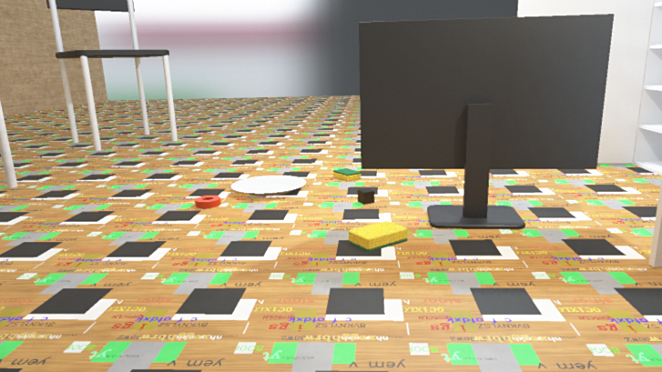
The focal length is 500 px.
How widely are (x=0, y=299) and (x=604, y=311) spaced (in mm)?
995

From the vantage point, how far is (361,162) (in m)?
1.21

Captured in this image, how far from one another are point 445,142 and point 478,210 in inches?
7.15

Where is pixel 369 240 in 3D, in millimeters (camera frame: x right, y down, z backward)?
(78, 112, -1012)

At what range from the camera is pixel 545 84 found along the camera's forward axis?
111.4 centimetres

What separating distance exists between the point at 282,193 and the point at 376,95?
0.47 meters

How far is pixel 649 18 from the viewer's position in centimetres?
164.3

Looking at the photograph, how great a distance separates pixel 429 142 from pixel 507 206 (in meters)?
0.28

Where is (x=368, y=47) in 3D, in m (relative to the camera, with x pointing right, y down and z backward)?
(0.086, -0.318, -1.147)

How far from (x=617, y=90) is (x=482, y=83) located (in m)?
0.88

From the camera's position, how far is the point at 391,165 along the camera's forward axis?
1.21 metres

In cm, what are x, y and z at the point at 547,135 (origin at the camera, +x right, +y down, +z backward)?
(50.3, -11.6, -114.0)

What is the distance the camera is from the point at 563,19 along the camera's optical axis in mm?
1078

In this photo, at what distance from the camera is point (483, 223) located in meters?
1.14

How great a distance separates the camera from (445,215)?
1214 mm

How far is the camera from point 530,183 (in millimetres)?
1536

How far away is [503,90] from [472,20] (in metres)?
0.17

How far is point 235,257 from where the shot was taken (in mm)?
1015
